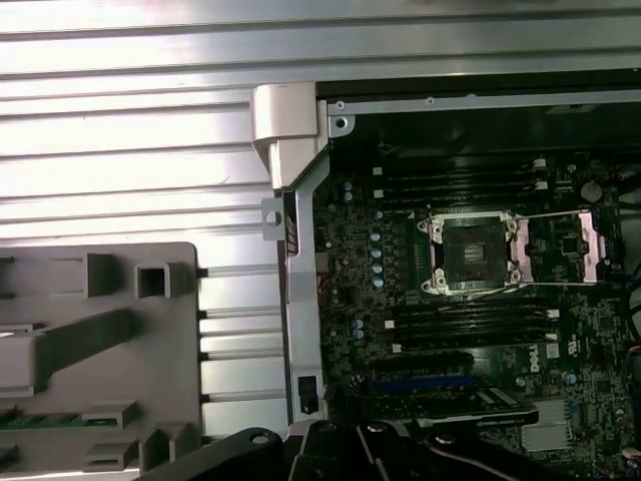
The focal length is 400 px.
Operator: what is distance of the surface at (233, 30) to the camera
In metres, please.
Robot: about 0.385 m
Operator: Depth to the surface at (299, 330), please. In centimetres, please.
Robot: about 21.1 cm
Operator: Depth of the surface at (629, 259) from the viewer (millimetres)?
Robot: about 379 mm
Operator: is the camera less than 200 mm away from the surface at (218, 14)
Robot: no
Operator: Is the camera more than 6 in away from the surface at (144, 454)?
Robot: yes
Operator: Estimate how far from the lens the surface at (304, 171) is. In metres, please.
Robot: about 0.222 m
